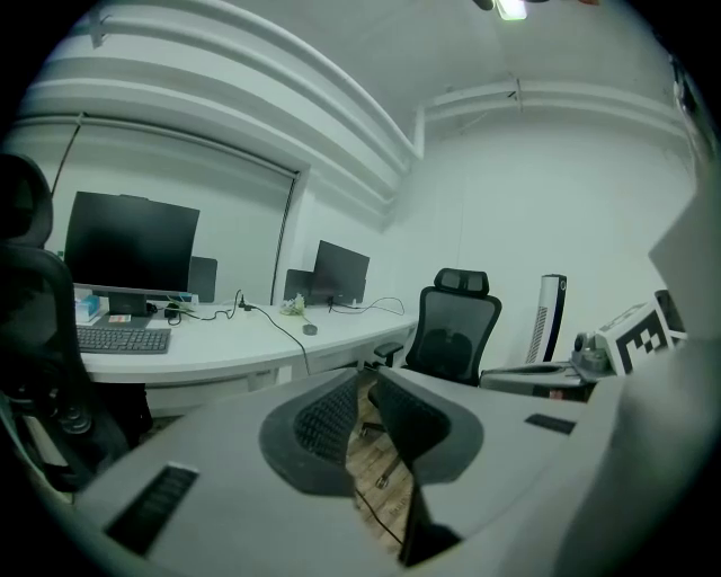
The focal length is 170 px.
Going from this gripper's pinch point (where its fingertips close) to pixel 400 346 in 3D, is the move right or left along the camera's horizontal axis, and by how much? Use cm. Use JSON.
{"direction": "right", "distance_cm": 20.7}

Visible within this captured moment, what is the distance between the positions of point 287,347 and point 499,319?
1.47 meters

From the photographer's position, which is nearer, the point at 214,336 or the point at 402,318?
the point at 214,336

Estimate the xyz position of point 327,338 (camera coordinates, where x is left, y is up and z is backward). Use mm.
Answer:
(156, -219, -696)

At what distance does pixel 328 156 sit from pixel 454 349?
1707mm

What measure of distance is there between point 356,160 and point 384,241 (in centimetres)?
86.4

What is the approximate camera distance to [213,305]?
72.9 centimetres

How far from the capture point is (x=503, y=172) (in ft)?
3.63

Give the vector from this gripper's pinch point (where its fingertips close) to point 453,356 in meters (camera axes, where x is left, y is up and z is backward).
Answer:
(-0.547, -0.379, -0.832)

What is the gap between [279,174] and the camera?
1.08 metres

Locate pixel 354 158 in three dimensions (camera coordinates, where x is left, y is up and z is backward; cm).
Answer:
(8.0, 106.4, -120.4)

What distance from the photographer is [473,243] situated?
4.241 ft

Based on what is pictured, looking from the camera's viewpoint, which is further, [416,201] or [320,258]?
[416,201]

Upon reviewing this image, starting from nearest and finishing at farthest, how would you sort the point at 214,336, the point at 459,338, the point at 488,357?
the point at 214,336
the point at 459,338
the point at 488,357

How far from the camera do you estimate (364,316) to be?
3.994 ft

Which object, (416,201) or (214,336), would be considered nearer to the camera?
(214,336)

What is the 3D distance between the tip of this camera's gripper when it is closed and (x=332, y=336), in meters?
0.66

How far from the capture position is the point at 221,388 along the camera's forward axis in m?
0.85

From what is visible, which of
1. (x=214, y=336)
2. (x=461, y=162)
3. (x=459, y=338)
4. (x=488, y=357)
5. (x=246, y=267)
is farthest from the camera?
(x=461, y=162)

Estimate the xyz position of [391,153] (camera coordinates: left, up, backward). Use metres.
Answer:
(-0.215, 1.048, -1.125)

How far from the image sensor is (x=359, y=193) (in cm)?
148.1

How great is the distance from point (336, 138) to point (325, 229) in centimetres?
72.3

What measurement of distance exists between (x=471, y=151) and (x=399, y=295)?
1.69 m

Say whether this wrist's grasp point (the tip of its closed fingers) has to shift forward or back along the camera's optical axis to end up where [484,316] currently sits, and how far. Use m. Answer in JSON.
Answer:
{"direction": "forward", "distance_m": 0.771}

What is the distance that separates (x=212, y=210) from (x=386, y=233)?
5.134 feet

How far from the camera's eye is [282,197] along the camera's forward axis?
1.15 m

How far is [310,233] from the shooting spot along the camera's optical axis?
3.926 ft
